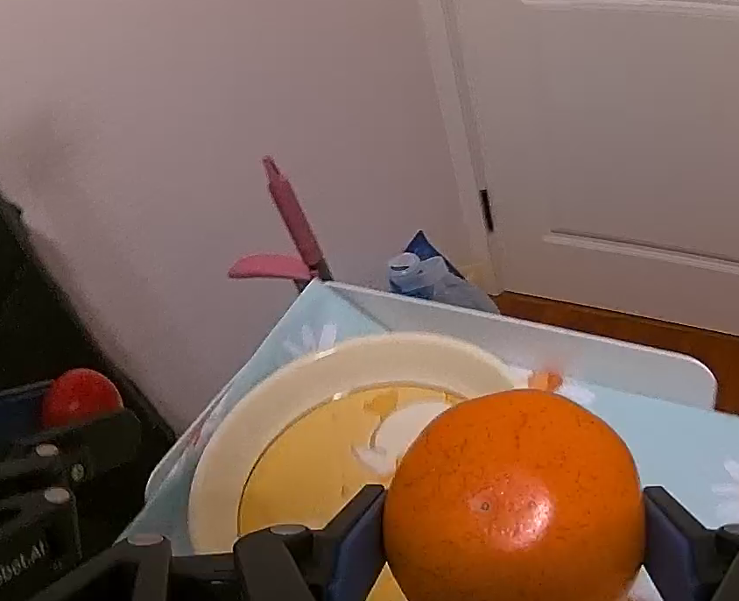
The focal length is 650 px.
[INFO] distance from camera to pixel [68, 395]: 0.206 meters
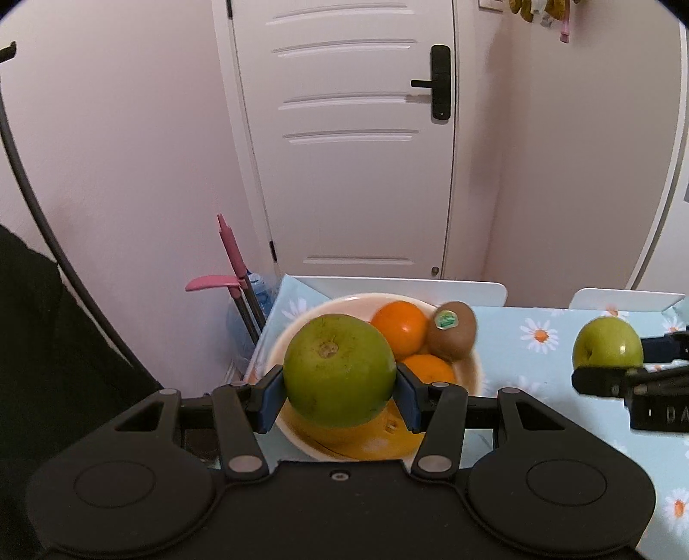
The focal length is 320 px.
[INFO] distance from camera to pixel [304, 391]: 0.121 meters
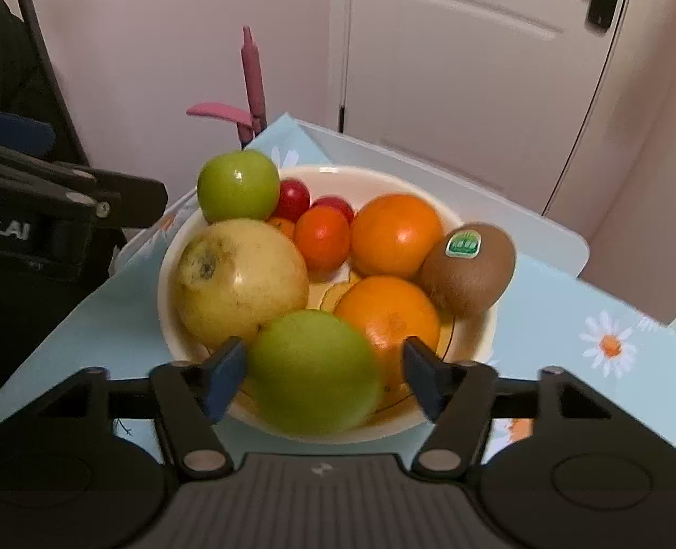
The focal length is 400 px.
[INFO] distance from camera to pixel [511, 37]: 0.858 meters
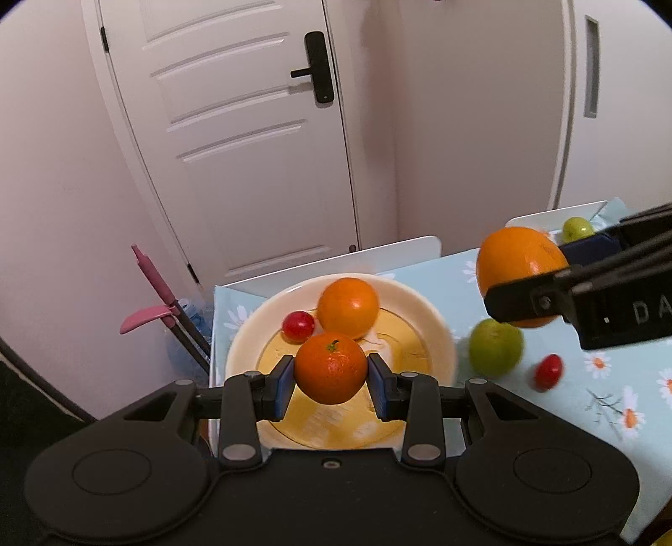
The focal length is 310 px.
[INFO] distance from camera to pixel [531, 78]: 0.370 meters
